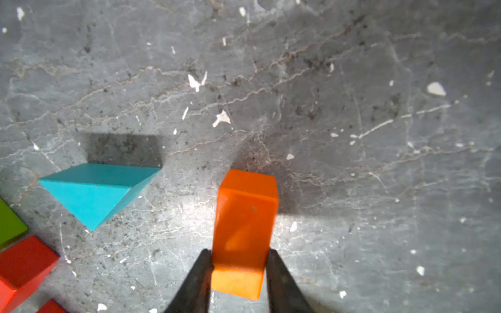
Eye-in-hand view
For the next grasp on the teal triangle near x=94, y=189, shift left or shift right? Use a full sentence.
In the photo, the teal triangle near x=94, y=189 is found to the left of the gripper.
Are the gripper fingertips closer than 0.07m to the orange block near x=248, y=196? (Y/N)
Y
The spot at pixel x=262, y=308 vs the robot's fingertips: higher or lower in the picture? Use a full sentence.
The spot at pixel x=262, y=308 is lower in the picture.
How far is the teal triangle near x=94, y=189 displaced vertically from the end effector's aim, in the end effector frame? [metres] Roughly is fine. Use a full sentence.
According to the wrist camera, the teal triangle near x=94, y=189 sits relative to the claw's center line at 0.03m up.
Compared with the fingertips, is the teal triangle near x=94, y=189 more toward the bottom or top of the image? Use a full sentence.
The teal triangle near x=94, y=189 is closer to the top edge than the fingertips.
